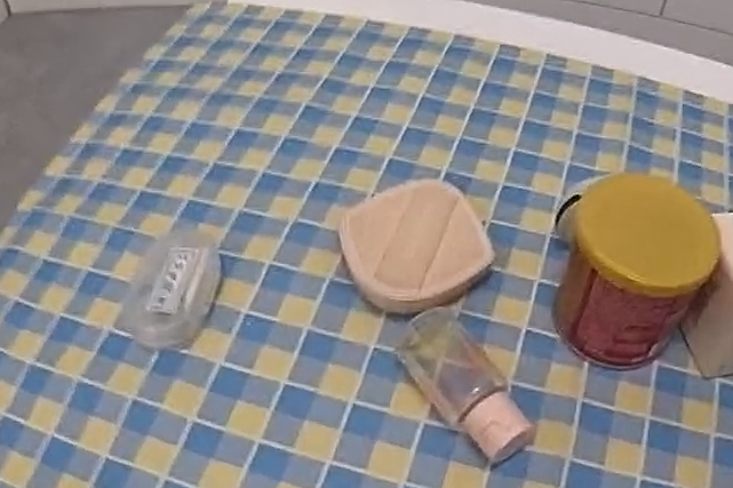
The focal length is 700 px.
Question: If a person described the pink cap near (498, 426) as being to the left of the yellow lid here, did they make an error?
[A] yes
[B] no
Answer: [B] no

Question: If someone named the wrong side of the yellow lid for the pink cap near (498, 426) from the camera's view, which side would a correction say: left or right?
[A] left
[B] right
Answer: [A] left

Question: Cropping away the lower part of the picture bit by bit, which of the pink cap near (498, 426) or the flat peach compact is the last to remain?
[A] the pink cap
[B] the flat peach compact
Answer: [B] the flat peach compact

